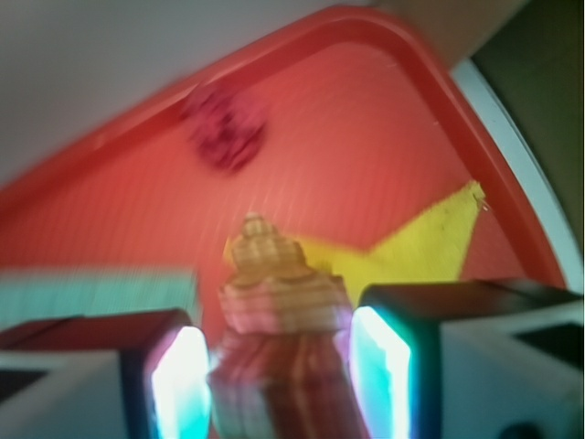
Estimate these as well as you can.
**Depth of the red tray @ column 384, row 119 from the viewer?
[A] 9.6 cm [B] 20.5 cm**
[B]

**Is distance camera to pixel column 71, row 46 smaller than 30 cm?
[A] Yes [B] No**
[A]

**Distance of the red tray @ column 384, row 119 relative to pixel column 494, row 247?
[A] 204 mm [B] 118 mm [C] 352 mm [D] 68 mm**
[B]

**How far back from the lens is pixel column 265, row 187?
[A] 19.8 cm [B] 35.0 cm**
[A]

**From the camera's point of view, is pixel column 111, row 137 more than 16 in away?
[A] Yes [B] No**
[B]

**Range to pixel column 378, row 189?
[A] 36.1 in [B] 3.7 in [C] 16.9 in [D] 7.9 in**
[D]

